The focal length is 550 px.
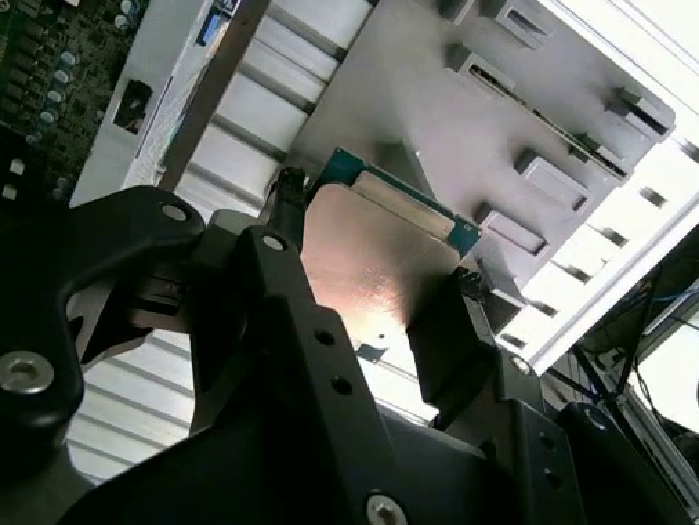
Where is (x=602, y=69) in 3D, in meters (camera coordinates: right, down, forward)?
(0.166, -0.126, 0.370)

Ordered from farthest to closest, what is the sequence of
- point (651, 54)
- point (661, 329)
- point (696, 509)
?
point (661, 329)
point (696, 509)
point (651, 54)

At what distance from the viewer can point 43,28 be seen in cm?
32.1

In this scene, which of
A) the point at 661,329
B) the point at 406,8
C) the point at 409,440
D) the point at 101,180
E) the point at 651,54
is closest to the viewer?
the point at 409,440

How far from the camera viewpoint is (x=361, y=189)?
135 mm

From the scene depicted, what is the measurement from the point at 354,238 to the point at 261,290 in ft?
0.179

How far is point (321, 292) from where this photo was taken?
147 mm

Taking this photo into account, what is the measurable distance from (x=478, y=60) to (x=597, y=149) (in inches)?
4.05

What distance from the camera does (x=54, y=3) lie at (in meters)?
0.316

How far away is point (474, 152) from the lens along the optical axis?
1.287 ft

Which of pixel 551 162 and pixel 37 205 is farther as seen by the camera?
pixel 551 162

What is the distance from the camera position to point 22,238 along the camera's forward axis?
0.080m

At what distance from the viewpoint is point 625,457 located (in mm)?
102

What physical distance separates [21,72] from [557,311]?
17.15 inches

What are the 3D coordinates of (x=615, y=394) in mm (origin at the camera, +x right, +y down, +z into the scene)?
(577, 287, 1194)

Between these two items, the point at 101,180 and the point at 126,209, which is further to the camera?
the point at 101,180

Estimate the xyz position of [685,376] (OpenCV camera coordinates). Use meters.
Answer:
(0.901, 0.306, 1.479)

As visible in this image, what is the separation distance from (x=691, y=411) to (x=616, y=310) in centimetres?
40.0

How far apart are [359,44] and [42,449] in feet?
1.108

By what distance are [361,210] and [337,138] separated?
25.6 centimetres

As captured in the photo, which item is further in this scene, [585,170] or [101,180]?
[585,170]

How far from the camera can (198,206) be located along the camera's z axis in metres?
0.409

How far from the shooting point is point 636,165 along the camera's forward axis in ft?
1.326
